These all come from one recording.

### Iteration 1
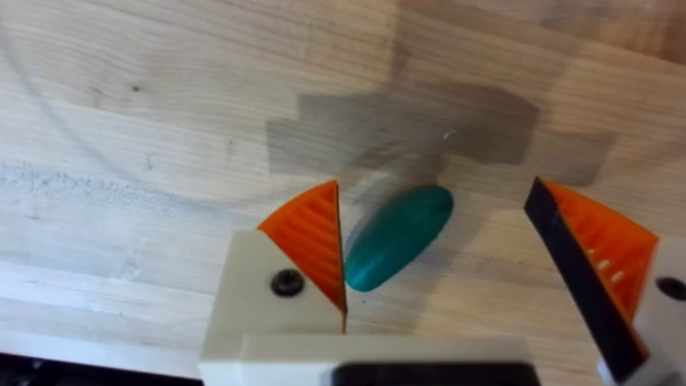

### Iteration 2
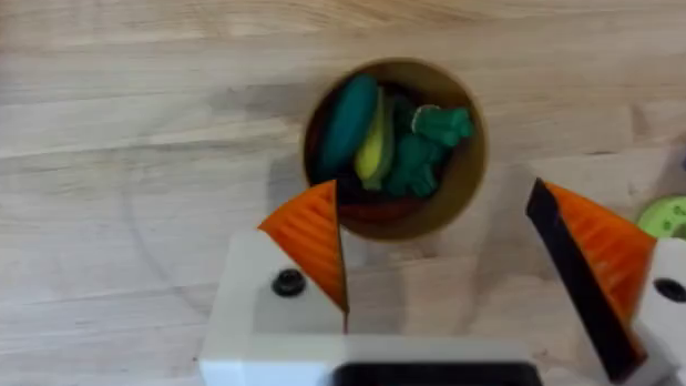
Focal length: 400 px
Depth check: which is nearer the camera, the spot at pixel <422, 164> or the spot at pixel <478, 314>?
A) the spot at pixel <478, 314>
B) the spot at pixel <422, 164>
B
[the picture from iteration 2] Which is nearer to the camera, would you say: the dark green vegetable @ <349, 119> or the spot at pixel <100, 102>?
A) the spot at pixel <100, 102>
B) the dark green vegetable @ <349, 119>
B
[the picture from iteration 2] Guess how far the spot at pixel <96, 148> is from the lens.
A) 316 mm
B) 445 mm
A
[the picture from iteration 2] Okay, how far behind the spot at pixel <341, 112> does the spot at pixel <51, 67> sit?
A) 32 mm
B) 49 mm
B
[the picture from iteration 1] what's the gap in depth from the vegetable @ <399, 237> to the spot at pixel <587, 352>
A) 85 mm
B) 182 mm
A
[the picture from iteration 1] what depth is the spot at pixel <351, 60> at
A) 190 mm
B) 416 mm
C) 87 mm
A
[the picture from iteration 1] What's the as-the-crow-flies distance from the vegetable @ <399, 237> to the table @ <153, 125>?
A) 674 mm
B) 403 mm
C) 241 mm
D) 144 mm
D
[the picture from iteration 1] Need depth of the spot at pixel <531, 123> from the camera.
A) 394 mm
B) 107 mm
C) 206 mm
C
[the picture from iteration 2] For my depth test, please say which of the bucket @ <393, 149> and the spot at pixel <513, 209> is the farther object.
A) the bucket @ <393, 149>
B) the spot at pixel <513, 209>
B
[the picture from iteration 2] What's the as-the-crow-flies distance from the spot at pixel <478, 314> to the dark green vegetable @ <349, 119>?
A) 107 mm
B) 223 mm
B
